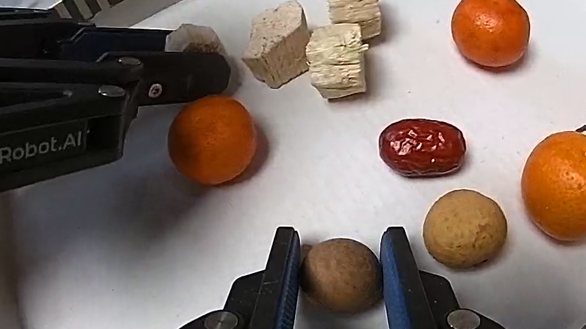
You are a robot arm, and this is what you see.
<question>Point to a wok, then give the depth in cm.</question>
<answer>No wok in view, so I can't say.</answer>
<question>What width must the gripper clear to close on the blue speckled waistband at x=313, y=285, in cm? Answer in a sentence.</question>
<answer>I don't see a blue speckled waistband.</answer>
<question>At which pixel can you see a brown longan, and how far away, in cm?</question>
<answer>x=340, y=275, 10.6 cm</answer>
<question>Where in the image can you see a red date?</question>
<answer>x=422, y=149</answer>
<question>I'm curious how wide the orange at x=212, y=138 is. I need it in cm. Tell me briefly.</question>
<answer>Probably around 3.1 cm.</answer>
